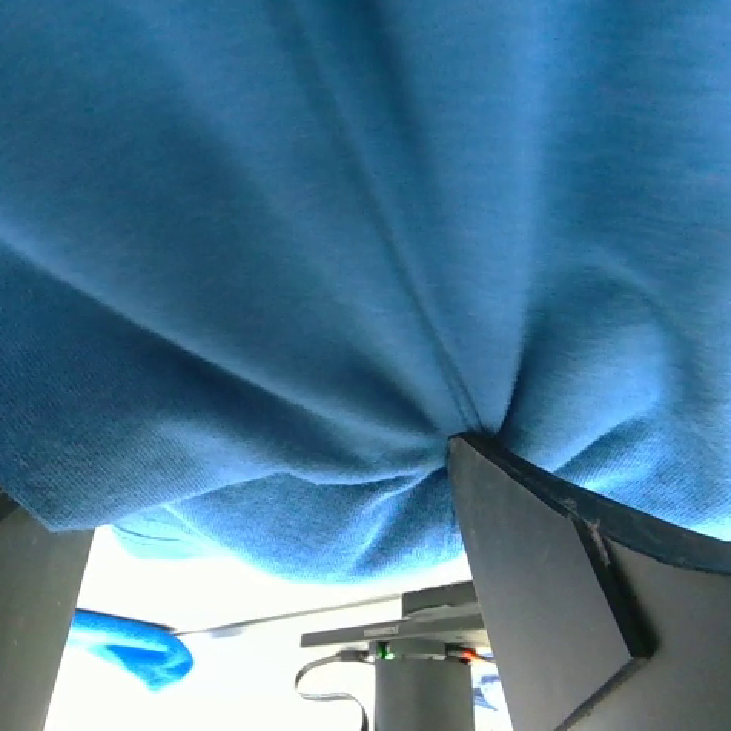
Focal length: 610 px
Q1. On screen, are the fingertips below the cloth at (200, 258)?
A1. Yes.

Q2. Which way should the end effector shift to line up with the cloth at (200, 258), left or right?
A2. Left.

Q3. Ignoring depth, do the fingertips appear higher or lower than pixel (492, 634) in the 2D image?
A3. Higher.

